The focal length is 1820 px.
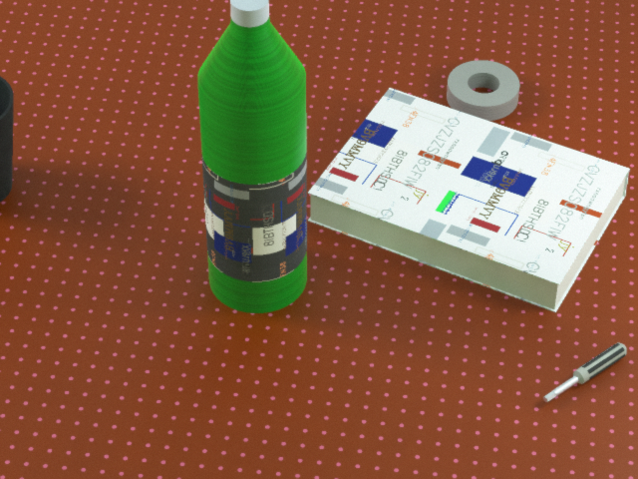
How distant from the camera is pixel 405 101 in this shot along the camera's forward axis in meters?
1.755

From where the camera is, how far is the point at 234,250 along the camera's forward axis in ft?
5.099

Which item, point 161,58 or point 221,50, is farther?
point 161,58

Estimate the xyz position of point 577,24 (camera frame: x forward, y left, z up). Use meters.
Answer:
(1.899, -0.270, 0.224)

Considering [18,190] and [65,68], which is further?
[65,68]

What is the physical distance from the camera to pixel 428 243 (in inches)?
64.22

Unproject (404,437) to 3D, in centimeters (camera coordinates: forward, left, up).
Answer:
(150.5, -7.1, -16.4)

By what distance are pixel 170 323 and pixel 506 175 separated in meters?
0.342

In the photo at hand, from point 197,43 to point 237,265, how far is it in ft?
1.265

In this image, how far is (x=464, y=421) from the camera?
151.7cm

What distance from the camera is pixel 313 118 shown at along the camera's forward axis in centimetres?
179.1

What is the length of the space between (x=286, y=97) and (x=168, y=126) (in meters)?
0.356

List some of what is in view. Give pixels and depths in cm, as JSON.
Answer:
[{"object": "bottle", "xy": [254, 164], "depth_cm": 148.0}]

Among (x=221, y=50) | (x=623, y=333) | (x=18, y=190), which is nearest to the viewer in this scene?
(x=221, y=50)

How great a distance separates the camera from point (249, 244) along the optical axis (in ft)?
5.067

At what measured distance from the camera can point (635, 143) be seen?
1766 millimetres

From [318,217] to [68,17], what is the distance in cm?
40.5

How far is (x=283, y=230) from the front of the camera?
5.060 ft
